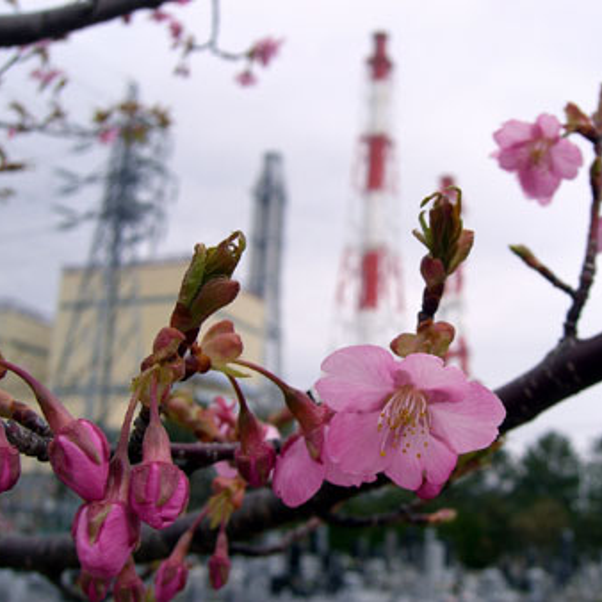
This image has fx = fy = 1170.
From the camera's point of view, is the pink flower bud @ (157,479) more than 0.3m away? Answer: no
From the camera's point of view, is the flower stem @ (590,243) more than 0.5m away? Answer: no
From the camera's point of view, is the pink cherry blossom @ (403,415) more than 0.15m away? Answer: yes
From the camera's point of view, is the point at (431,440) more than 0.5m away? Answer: no
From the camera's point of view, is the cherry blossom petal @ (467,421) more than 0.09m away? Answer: yes
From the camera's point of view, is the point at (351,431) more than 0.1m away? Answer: yes
